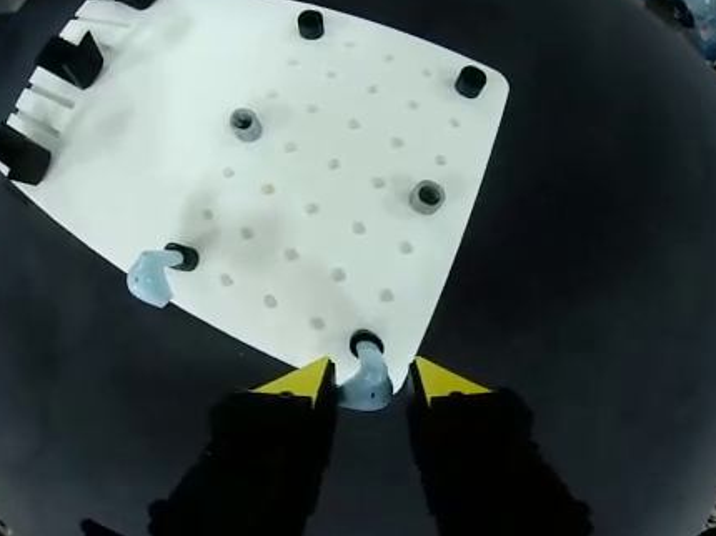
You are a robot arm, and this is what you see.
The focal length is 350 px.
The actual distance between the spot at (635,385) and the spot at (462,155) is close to 15.7 centimetres.
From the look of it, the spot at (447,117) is 14.3 centimetres from the camera.
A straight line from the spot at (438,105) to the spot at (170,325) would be 15.4 centimetres long.
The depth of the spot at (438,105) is 14.3 centimetres.
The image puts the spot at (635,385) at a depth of 14.1 centimetres.
